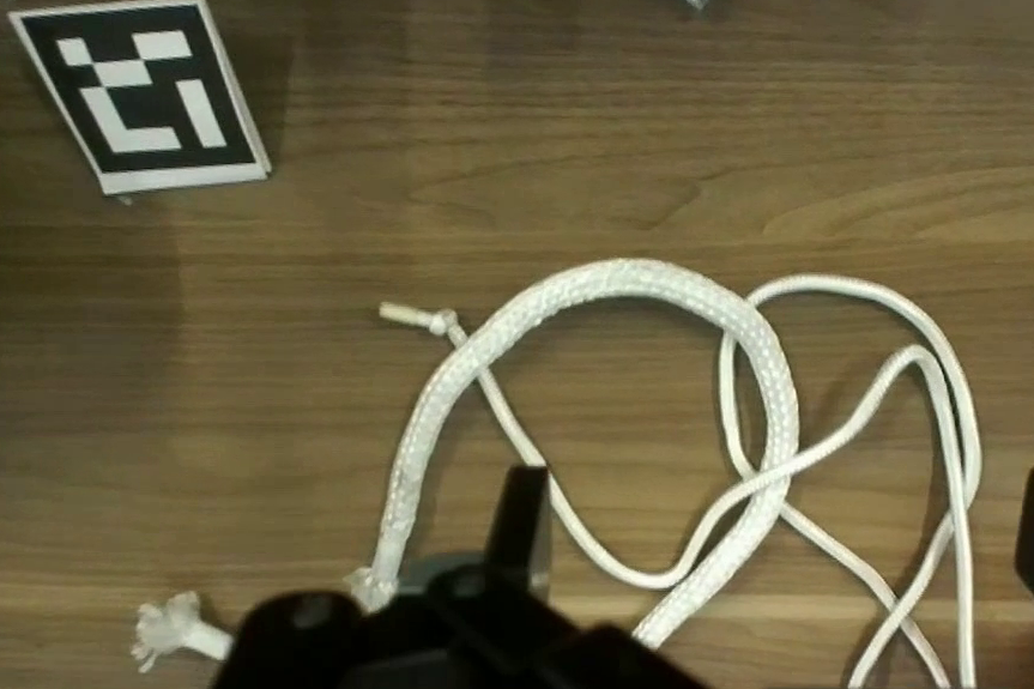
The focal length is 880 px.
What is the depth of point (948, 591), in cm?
41.2
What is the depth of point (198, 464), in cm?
38.3
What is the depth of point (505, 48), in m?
0.33
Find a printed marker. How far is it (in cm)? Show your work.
Position in the image: (140, 96)
Edge pixels: (67, 124), (228, 59)
Span in pixels = sqrt((228 - 67)^2 + (124 - 59)^2) = 174 px
Actual span: about 6.5 cm
Depth = focal length * actual span / span in pixels = 880 * 6.5 / 174 = 32.9 cm
